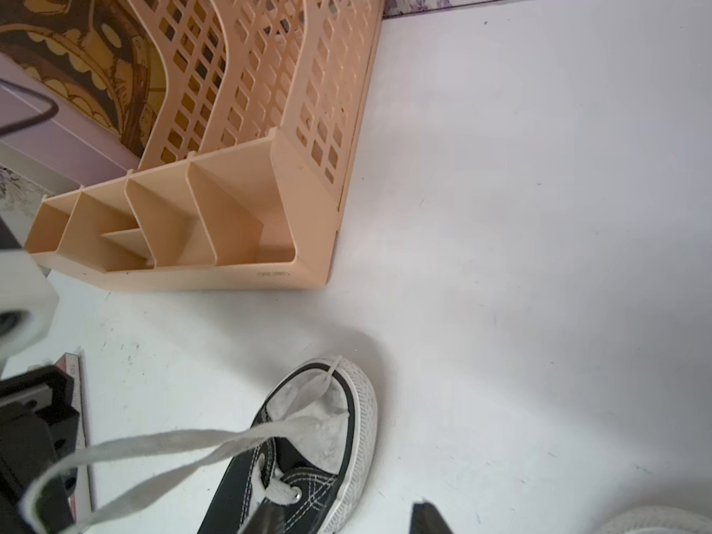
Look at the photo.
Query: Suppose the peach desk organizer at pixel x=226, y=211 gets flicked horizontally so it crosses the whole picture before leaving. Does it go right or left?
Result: Right.
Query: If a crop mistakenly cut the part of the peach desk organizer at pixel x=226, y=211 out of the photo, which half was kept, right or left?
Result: Right.
